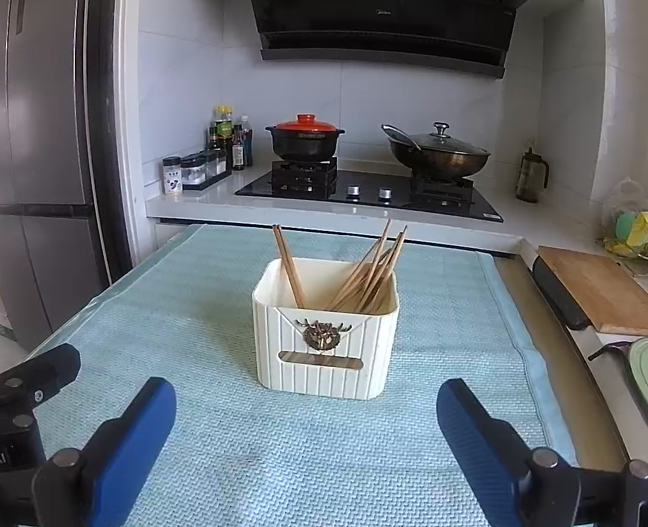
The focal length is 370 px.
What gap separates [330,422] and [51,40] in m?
1.264

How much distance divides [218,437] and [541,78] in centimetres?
153.4

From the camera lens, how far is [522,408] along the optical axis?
1.368ft

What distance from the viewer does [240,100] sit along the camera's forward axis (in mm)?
1384

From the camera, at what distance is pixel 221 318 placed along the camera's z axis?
0.587 meters

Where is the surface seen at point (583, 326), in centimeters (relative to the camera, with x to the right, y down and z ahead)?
(42.5, 9.7, 49.2)

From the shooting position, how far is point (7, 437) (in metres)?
0.073

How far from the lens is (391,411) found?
419mm

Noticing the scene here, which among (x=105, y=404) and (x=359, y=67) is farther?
(x=359, y=67)

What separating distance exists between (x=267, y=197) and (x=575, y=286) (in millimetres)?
799

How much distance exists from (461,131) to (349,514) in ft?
4.423

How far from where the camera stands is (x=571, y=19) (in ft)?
2.648

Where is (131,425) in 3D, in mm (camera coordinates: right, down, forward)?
(-53, 45, 86)

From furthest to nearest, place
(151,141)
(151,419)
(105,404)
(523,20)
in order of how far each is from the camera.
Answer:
(523,20)
(151,141)
(105,404)
(151,419)

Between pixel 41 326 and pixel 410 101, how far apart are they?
70.69 inches

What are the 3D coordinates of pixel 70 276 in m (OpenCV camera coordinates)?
(-0.894, 0.039, 1.093)

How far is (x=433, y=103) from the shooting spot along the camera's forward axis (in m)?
1.277

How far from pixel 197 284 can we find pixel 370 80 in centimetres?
104.1

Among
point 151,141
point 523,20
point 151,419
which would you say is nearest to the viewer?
point 151,419

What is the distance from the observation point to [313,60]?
4.212ft

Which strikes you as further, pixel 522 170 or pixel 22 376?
pixel 522 170

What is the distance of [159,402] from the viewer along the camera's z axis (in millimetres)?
103

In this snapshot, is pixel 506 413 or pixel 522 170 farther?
pixel 522 170
